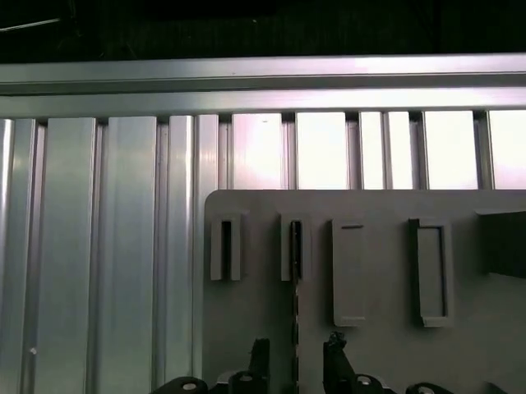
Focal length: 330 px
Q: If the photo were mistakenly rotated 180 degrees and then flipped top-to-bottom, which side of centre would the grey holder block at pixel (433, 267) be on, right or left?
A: left
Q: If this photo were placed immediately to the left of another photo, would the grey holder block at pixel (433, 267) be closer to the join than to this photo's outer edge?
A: yes
